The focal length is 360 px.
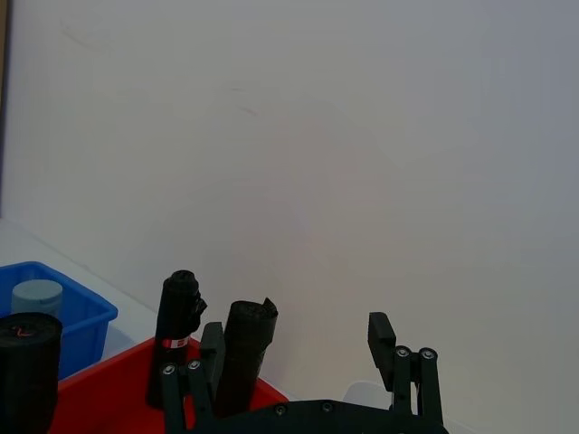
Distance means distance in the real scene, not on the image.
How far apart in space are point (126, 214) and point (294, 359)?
0.36 meters

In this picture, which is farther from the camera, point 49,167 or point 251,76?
point 49,167

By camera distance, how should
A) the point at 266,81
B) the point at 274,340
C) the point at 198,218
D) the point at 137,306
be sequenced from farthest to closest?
the point at 137,306, the point at 198,218, the point at 274,340, the point at 266,81

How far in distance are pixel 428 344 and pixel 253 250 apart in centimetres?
24.7

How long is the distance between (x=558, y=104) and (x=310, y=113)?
250 mm

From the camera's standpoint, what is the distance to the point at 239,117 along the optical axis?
48.3 cm

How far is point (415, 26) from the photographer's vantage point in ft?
1.23

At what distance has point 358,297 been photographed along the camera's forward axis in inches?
17.10

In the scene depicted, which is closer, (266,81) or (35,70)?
(266,81)

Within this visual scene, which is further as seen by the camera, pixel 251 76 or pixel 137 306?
pixel 137 306

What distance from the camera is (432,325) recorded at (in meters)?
0.40

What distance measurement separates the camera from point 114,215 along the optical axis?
60.7 centimetres

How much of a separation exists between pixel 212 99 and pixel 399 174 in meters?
0.28

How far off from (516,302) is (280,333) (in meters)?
0.28

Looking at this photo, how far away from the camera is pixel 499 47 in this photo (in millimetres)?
344

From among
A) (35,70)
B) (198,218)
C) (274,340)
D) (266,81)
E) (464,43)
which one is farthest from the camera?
(35,70)

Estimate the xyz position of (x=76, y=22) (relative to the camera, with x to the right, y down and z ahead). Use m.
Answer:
(-0.358, -0.332, 0.598)

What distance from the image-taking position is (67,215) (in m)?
0.66

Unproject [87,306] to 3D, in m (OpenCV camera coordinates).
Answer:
(-0.261, 0.115, 0.460)

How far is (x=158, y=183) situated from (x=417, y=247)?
1.286 ft

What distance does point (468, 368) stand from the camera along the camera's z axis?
0.39m

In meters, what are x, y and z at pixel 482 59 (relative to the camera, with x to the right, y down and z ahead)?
(0.194, -0.158, 0.352)

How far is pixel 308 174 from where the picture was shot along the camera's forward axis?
1.466 feet
